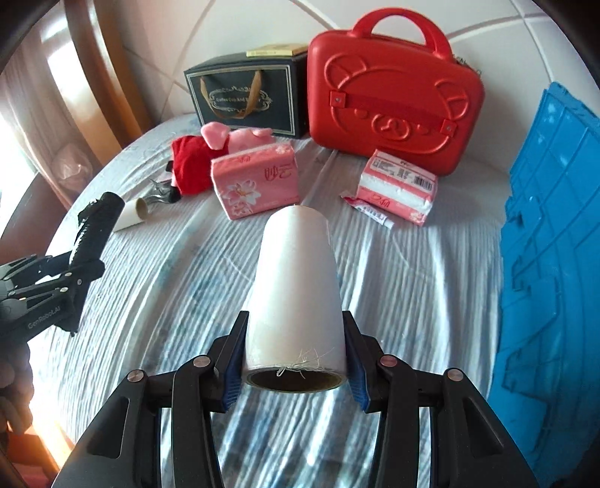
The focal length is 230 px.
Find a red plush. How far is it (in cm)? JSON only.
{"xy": [192, 155], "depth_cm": 31.7}
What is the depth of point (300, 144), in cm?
43.1
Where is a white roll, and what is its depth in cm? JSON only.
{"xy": [294, 336], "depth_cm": 8.6}
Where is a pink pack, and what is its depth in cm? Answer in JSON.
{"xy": [255, 180], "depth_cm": 29.4}
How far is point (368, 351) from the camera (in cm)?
8.2
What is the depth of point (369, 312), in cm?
26.5
